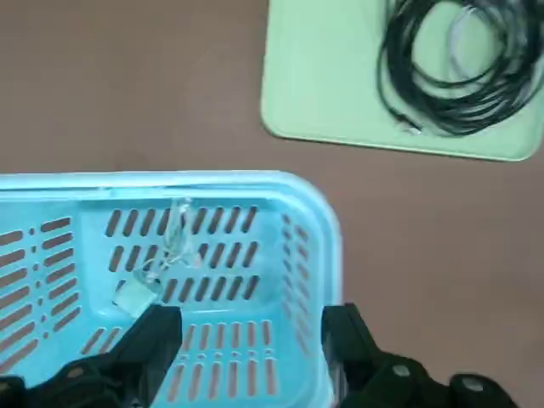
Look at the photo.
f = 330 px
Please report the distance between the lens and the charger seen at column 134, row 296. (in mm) 411
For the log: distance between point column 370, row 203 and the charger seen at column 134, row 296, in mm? 327
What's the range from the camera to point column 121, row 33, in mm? 389
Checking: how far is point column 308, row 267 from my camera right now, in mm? 297
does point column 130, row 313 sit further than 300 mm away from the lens Yes.
